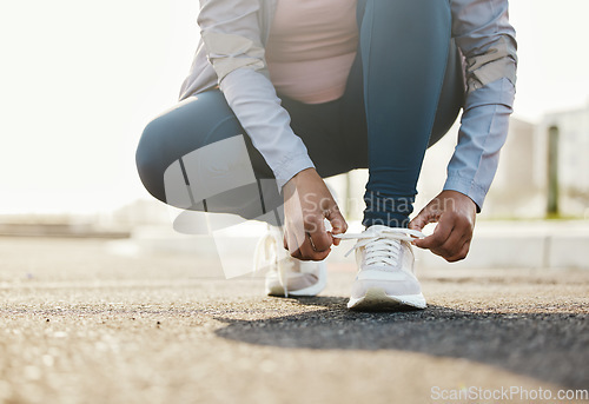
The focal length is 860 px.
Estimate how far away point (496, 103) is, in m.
1.221
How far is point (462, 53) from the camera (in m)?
1.303
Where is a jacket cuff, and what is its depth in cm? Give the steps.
Location: (291, 167)
Opposite edges: (276, 178), (309, 157)
Span in the image = √((309 - 276)² + (178 - 157)²) = 39 px
Actual span ≈ 5.2 cm
Depth = focal length × actual span / span in the image = 860 × 5.2 / 39 = 114.7 cm
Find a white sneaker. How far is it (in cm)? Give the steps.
Location: (385, 270)
Opposite edges: (381, 225), (389, 309)
Span in the image = √((389 - 381)² + (309 - 225)²) = 84 px
Actual span ≈ 10.9 cm
Depth = focal length × actual span / span in the image = 860 × 10.9 / 84 = 111.6 cm
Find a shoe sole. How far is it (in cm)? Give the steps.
Location: (385, 302)
Opposite edges: (348, 302), (424, 302)
Span in the image = 424 - 348 = 76 px
Actual span ≈ 9.8 cm
Depth = focal length × actual span / span in the image = 860 × 9.8 / 76 = 110.9 cm
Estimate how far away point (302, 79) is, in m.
1.325
